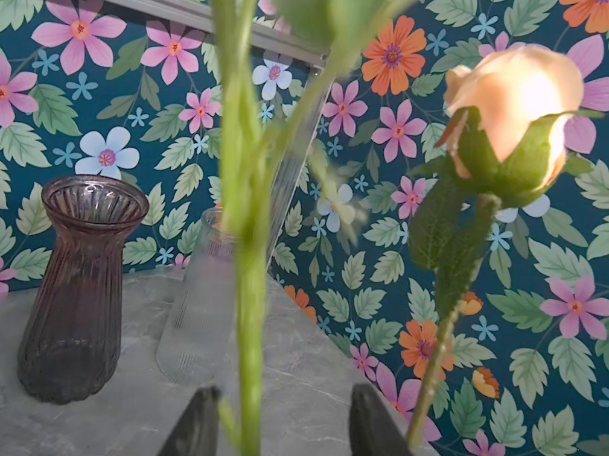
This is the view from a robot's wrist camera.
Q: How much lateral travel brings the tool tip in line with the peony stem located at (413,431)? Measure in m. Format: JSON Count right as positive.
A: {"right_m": 0.024}
